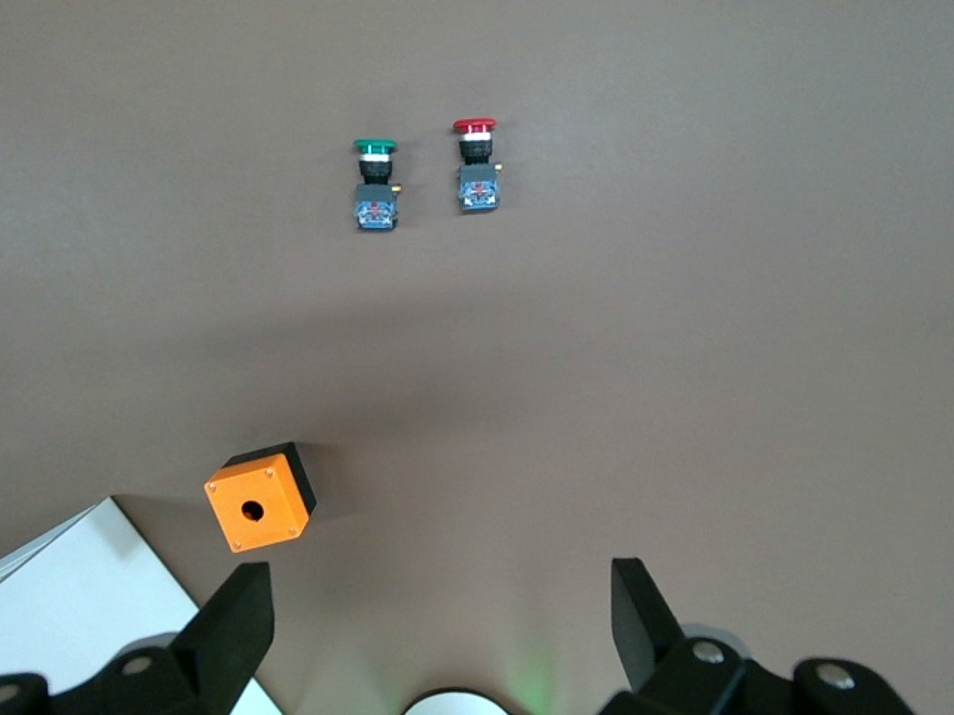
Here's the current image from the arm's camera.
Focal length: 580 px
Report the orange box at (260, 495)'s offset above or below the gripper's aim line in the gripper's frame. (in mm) For the arm to point straight at the orange box at (260, 495), its up/down shift in the gripper frame is 115 mm down.
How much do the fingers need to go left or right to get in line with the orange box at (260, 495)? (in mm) 197 mm left to line up with the orange box at (260, 495).
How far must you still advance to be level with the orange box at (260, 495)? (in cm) Still 37.9 cm.
